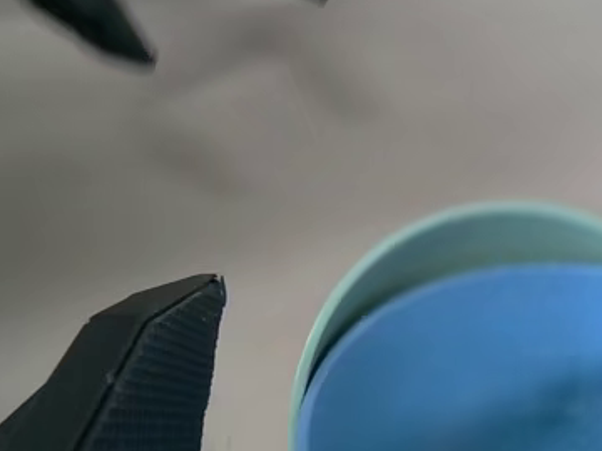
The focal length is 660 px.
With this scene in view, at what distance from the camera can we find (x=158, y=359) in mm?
78

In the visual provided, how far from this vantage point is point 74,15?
24.0 centimetres

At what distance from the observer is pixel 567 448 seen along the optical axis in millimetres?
199

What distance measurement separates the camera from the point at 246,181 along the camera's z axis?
11.99 inches

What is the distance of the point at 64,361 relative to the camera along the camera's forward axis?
74mm

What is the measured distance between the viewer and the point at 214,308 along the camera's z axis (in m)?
0.10

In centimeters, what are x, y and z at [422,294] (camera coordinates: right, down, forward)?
(3.5, 2.0, 19.1)

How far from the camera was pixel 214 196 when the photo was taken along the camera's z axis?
0.984ft

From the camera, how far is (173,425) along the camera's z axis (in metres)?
0.08

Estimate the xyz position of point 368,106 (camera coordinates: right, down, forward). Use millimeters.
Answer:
(35, -61, 336)

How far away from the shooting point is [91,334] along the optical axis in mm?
78

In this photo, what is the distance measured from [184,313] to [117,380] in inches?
0.72

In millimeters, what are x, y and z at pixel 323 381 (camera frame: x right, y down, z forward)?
(6, 41, 175)
